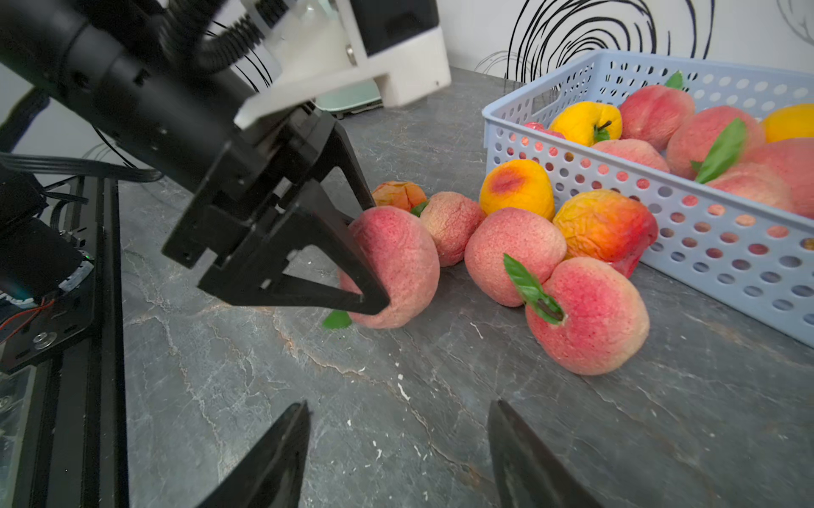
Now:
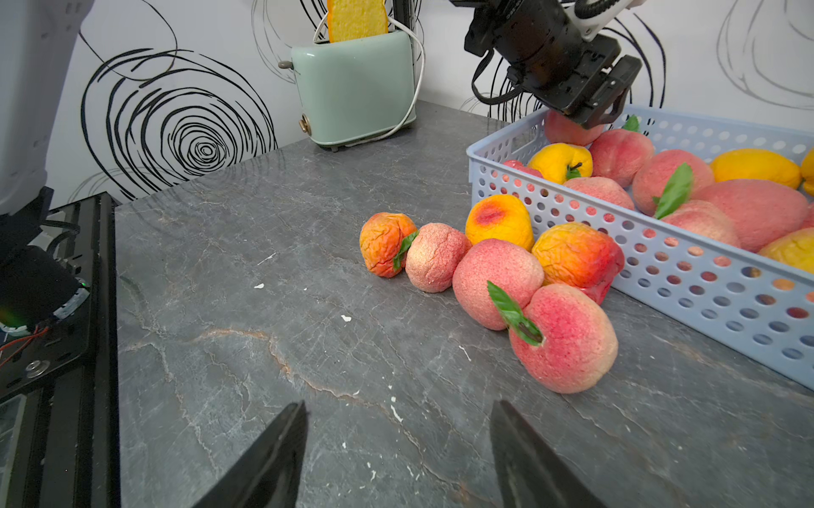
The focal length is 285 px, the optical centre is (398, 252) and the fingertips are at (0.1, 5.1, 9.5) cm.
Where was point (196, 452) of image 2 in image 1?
[201, 426]
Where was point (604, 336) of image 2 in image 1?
[636, 314]
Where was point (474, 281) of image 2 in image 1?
[488, 254]
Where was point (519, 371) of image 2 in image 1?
[535, 350]
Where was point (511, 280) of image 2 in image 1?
[530, 253]
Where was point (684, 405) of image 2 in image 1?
[718, 390]
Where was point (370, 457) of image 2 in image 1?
[376, 436]
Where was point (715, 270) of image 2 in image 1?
[766, 242]
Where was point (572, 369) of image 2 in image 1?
[596, 350]
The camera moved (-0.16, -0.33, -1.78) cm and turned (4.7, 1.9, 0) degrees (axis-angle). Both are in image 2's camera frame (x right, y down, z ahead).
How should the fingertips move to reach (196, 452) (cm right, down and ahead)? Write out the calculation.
Same point in image 1: (201, 426)
Lens distortion: small
Without the rotation = (201, 426) rotated by (-4.7, -1.9, 0) degrees = (175, 465)
Parallax in x = 175 − 196 = -21 px
Pixels from centre = 175 − 398 = -223 px
Depth = (focal length × move right − pixels from centre × move ahead) / parallax = (285 × (-0.16) − (-223) × (-1.78)) / (-21) = (-45.6 − 396.94) / (-21) = -442.54 / (-21) = 21.1 cm
Right of the camera ≈ -15.0 cm
Down from the camera ≈ 13.9 cm
Offset = (right, down, depth) − fingertips = (-15.0, 13.9, 21.1) − (0.1, 5.1, 9.5) = (-15.1, 8.8, 11.6) cm
Would closing now pinch that exact spot? no
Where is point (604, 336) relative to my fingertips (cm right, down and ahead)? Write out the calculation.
Same point in image 1: (636, 314)
Lens distortion: small
Without the rotation = (636, 314) rotated by (-4.7, -1.9, 0) degrees = (625, 337)
Parallax in x = 625 − 604 = 21 px
Pixels from centre = 625 − 398 = 227 px
Depth = (focal length × move right − pixels from centre × move ahead) / parallax = (285 × (-0.16) − 227 × (-1.78)) / 21 = (-45.6 − (-404.06)) / 21 = 358.46 / 21 = 17.1 cm
Right of the camera ≈ 12.5 cm
Down from the camera ≈ 4.7 cm
Offset = (right, down, depth) − fingertips = (12.5, 4.7, 17.1) − (0.1, 5.1, 9.5) = (12.4, -0.4, 7.6) cm
Would closing now pinch that exact spot? no
